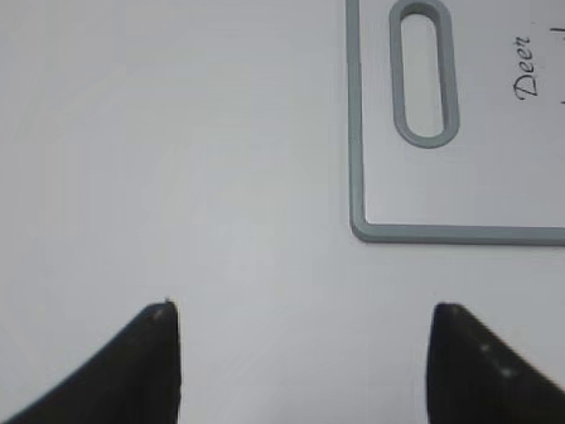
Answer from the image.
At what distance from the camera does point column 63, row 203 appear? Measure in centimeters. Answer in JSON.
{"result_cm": 37.6}

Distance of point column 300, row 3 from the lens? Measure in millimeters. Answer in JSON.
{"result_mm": 420}

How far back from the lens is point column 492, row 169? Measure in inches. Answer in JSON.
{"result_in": 14.5}

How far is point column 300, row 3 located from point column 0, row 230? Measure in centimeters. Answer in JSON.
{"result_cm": 24.1}

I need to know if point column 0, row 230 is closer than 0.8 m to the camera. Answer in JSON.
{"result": true}

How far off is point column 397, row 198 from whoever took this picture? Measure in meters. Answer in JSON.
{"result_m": 0.366}

